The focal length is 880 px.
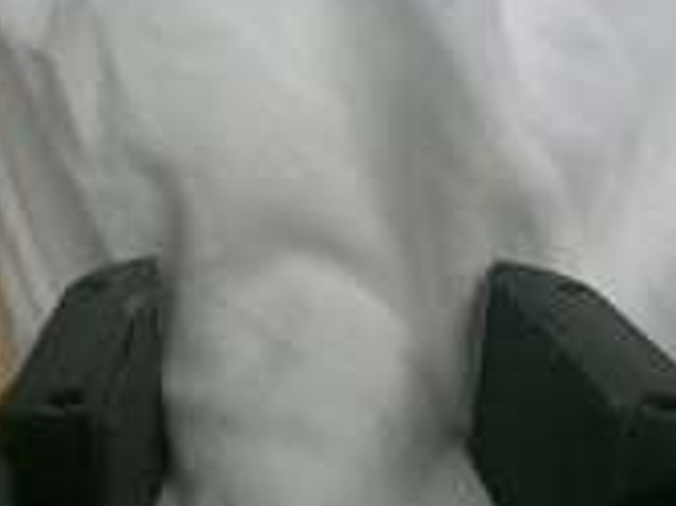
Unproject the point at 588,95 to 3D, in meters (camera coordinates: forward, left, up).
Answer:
(0.140, -0.037, 0.024)

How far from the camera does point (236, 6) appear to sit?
0.423 ft

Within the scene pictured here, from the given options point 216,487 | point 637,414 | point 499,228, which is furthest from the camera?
point 499,228

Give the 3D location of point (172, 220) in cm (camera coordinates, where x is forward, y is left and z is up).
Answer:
(10.8, 2.1, 0.4)

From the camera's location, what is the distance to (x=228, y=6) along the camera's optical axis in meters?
0.129

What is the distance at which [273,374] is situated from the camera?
0.098 metres

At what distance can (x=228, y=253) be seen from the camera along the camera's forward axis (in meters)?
0.105

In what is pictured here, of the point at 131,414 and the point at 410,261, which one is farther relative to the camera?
the point at 410,261

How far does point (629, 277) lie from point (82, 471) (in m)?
0.077

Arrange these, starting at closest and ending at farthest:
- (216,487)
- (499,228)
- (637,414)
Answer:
1. (637,414)
2. (216,487)
3. (499,228)

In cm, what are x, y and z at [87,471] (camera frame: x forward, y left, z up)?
(7.0, 2.1, -1.8)

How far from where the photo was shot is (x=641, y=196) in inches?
5.08

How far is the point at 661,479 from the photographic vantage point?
0.074m

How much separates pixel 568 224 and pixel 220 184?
0.153 ft

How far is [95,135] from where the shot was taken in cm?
11.4

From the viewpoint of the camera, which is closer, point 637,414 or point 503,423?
point 637,414

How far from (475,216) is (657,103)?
0.149 feet

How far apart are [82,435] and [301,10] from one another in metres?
0.081

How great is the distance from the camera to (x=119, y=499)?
0.245ft

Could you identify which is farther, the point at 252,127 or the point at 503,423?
the point at 252,127

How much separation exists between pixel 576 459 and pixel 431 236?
0.134 feet

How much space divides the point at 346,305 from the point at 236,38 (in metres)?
0.044

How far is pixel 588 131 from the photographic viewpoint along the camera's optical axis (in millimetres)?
134
